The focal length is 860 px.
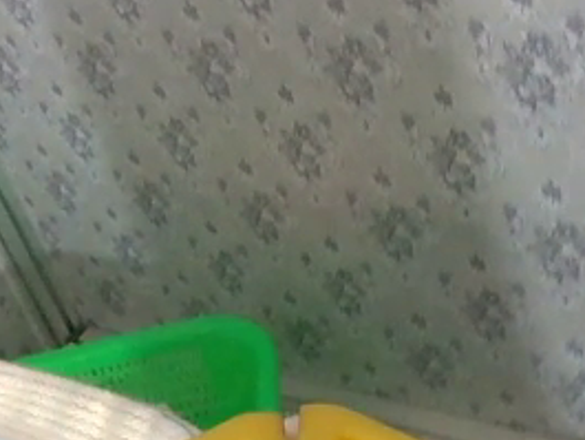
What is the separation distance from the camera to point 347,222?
24.96 inches

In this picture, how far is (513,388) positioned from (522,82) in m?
0.261

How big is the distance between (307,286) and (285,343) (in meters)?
0.085

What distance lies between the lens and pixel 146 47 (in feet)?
2.059

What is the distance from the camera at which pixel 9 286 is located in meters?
0.889

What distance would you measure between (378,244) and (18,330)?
45.5 cm

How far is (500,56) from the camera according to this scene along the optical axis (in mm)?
485

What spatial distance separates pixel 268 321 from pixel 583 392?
0.268 metres

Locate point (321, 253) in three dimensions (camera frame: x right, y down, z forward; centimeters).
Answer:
(2.2, 2.4, 66.9)

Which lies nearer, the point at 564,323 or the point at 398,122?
the point at 398,122

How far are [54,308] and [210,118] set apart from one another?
37.5cm

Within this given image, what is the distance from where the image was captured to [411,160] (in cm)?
56.7

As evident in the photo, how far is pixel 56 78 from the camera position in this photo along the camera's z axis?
2.309 ft

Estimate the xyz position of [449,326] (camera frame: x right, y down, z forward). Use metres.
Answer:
(0.115, 0.076, 0.645)

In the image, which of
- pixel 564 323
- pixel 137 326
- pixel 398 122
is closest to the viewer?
pixel 398 122

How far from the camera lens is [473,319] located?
62.8cm

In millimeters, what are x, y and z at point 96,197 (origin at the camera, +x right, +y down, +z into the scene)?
(-178, -21, 780)

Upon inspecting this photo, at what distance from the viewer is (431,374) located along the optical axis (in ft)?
2.262

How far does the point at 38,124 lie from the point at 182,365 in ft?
0.813

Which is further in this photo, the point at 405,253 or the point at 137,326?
the point at 137,326

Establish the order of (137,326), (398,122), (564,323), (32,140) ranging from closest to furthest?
(398,122) → (564,323) → (32,140) → (137,326)

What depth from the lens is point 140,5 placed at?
0.604 meters
